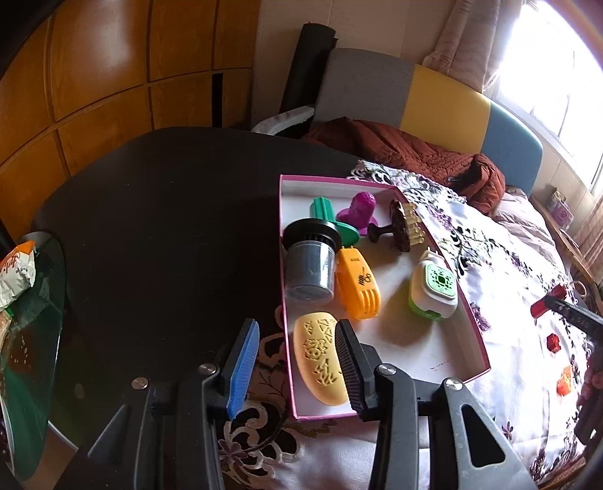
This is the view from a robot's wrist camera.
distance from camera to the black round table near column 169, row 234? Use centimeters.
25.9 cm, roughly.
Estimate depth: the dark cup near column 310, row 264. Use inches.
Maybe 7.5 in.
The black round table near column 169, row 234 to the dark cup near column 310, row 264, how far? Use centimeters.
18.8 cm
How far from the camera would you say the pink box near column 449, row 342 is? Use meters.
The camera is 0.187 m from the pink box near column 449, row 342.
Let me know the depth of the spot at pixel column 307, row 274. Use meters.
I'd estimate 0.185 m.
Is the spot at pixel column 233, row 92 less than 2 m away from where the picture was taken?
yes
